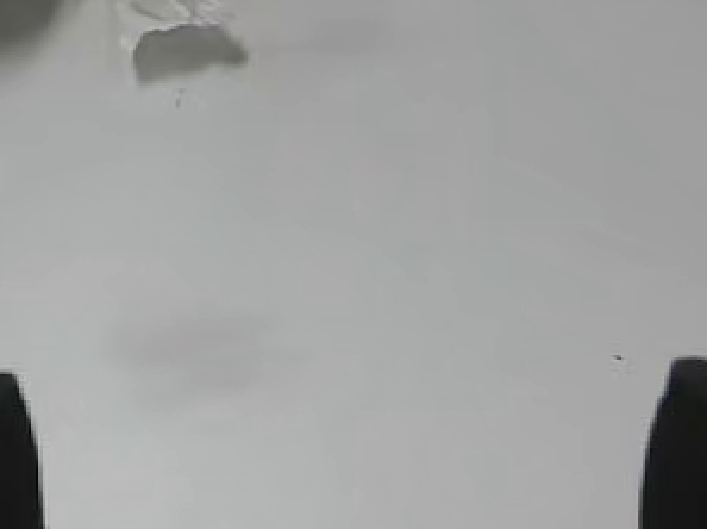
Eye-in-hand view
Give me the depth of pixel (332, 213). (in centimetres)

Measured from the camera, pixel (332, 213) is 43.1 centimetres away.

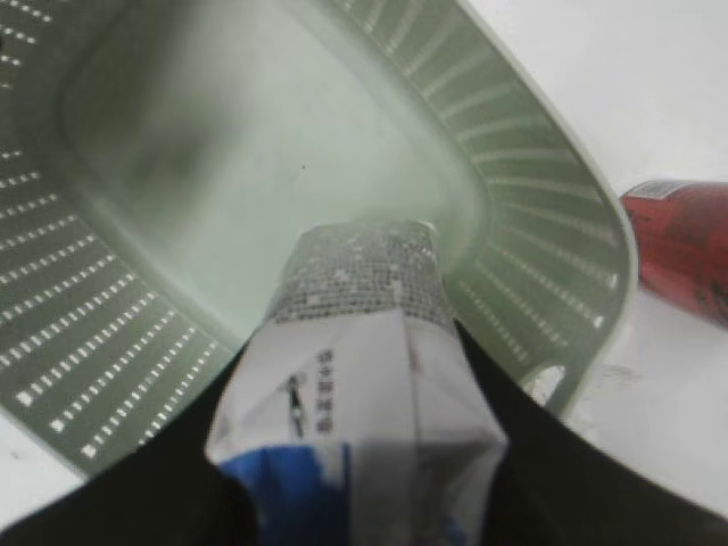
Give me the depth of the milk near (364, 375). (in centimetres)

Measured from the camera, the milk near (364, 375) is 7.3 centimetres away.

